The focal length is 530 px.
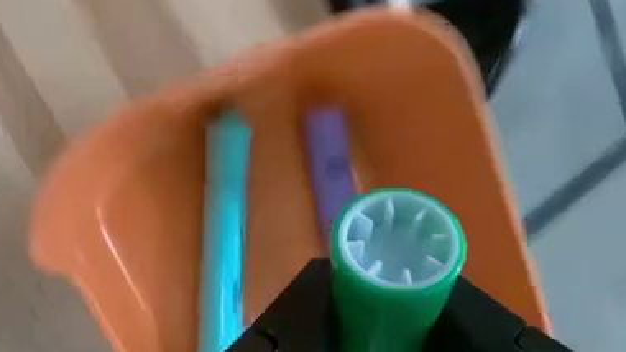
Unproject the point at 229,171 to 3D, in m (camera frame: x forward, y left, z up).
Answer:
(0.215, 0.034, 0.002)

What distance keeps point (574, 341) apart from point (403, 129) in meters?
1.73

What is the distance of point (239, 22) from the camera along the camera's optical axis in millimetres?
230

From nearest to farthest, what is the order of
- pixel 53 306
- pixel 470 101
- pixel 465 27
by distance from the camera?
1. pixel 470 101
2. pixel 53 306
3. pixel 465 27

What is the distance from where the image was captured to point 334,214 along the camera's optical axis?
0.23 metres

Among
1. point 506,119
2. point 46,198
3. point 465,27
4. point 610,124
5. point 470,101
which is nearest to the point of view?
point 46,198

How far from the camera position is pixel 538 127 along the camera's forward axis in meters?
1.51

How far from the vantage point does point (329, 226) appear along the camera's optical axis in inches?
9.18

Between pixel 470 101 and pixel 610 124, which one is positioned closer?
pixel 470 101

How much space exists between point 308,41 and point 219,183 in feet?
0.26

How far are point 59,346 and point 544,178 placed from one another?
1536 millimetres

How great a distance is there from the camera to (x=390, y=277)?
78mm

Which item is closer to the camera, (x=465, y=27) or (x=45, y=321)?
(x=45, y=321)

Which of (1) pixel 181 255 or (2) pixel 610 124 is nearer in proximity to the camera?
(1) pixel 181 255

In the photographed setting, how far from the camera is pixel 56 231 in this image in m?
0.14

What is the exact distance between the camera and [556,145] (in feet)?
5.07

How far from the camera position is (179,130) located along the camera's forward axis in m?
0.21

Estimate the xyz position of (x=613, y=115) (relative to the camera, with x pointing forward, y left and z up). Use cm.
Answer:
(166.1, -95.7, 19.1)

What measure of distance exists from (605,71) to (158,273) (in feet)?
5.75

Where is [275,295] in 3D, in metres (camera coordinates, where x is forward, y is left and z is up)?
(0.238, 0.017, -0.054)

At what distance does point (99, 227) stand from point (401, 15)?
0.14m

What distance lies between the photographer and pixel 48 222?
134 millimetres

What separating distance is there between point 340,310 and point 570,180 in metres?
1.69
